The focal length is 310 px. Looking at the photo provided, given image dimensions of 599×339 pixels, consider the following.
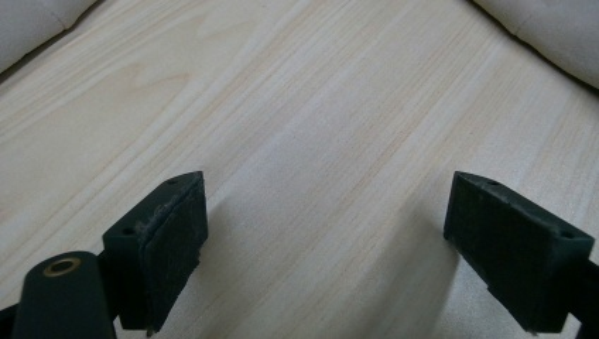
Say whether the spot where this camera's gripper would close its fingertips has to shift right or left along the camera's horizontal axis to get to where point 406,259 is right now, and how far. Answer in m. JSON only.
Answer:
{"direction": "right", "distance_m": 0.025}

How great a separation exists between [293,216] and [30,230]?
8.9cm

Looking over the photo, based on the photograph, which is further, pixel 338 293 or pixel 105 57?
pixel 105 57

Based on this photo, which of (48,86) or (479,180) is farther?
(48,86)

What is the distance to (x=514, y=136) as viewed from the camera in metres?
0.119

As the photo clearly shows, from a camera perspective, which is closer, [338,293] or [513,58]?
[338,293]

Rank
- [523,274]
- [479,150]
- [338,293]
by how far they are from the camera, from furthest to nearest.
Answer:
[479,150]
[338,293]
[523,274]

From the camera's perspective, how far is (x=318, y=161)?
11.4 cm

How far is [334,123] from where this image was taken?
121 millimetres

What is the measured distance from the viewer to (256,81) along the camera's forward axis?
0.425 feet

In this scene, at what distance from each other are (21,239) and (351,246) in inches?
4.35

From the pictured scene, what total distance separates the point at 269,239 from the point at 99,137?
0.078m

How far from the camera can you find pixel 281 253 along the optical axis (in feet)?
0.331

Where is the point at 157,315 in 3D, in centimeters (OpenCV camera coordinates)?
(-3.0, 3.1, 6.4)

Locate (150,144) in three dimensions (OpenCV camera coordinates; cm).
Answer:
(-5.7, -1.0, 11.7)

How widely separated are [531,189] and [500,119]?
0.030 m

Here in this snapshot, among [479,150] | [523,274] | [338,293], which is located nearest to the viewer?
[523,274]

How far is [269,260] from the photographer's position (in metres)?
0.100

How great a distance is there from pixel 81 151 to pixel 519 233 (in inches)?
5.56

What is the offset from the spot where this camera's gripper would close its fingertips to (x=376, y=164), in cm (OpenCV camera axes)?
(1.9, -0.9, 0.0)

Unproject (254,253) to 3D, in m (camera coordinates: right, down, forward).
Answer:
(-0.015, 0.028, 0.101)

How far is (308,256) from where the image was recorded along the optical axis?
0.330 feet

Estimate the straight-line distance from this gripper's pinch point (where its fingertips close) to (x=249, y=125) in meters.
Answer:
0.039

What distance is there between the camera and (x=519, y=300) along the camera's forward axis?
0.221ft

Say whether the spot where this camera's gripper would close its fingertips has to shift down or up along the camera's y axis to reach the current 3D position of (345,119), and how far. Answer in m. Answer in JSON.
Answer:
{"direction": "up", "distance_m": 0.027}

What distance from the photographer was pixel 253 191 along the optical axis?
109mm
